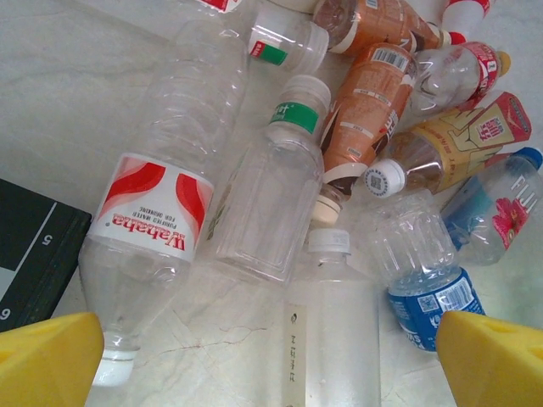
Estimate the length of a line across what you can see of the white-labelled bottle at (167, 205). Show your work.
Physical size ~ 5.3 cm
Endpoints: (111, 182), (202, 220)
Apparent size = sqrt((202 - 111)**2 + (220 - 182)**2) = 99 px
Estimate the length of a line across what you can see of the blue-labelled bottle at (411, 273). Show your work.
Physical size ~ 5.9 cm
Endpoints: (387, 285), (455, 254)
Apparent size = sqrt((455 - 387)**2 + (285 - 254)**2) = 75 px
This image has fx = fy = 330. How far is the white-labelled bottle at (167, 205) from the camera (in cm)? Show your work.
Distance = focal length * physical size / apparent size = 330 * 5.3 / 99 = 17.7 cm
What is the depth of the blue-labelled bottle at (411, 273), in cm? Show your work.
Distance = focal length * physical size / apparent size = 330 * 5.9 / 75 = 26.0 cm
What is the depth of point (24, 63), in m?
0.23
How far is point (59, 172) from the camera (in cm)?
22.0
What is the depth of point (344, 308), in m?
0.21
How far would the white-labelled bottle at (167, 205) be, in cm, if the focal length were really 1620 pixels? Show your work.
Distance = focal length * physical size / apparent size = 1620 * 5.3 / 99 = 86.7 cm
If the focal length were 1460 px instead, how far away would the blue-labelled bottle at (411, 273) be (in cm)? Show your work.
Distance = focal length * physical size / apparent size = 1460 * 5.9 / 75 = 114.9 cm
